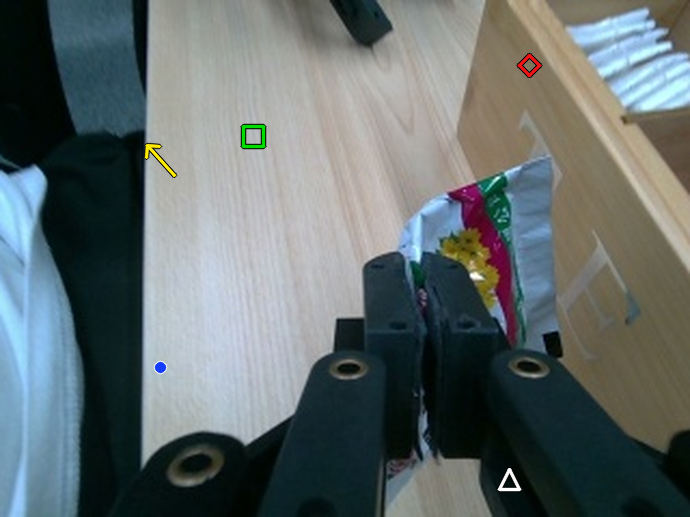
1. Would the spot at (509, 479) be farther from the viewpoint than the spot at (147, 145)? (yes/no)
no
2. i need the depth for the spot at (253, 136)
229 mm
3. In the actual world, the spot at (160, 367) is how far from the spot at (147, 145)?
112 mm
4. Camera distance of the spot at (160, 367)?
168 mm
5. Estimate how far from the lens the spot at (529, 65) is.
149 mm
